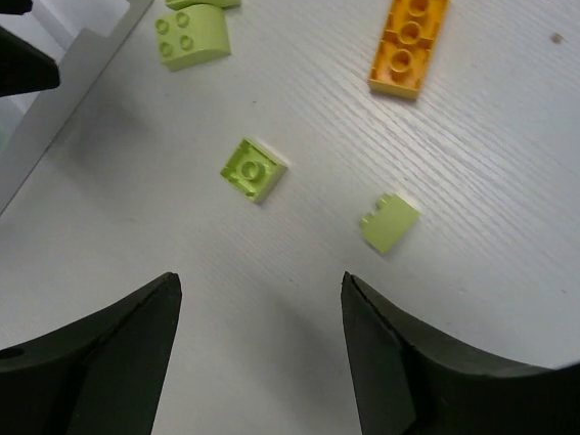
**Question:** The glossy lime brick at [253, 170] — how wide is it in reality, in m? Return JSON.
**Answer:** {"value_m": 0.034}

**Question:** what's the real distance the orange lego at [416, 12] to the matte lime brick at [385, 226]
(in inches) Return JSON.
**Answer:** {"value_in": 5.1}

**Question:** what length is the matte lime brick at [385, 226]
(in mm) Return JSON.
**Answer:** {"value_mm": 31}

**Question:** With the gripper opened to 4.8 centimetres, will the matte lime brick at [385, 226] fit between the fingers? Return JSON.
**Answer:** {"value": true}

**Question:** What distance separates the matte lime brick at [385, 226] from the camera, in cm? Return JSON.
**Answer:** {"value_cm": 23.6}

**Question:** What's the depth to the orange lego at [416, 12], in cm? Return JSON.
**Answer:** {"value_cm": 23.6}

